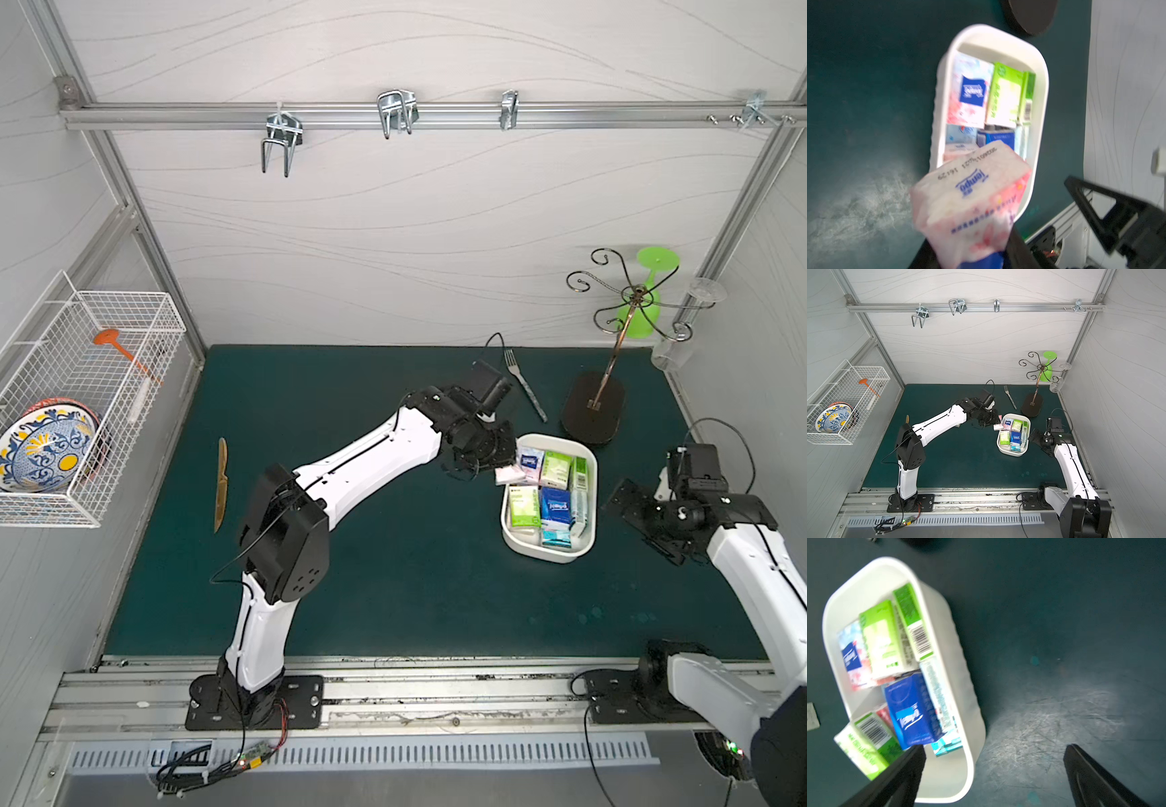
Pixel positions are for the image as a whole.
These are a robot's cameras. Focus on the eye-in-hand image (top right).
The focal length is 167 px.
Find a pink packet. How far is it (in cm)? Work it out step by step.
Position in the image: (970, 197)
Opposite edges: (931, 245), (1023, 193)
Span in the image = √((1023 − 931)² + (245 − 193)²) = 106 px
Physical span ≈ 4.0 cm
Depth = focal length × physical span ÷ span in the image = 167 × 4.0 ÷ 106 = 6.3 cm
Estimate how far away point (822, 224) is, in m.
0.18
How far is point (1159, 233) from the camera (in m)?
0.16
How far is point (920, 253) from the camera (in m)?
0.07
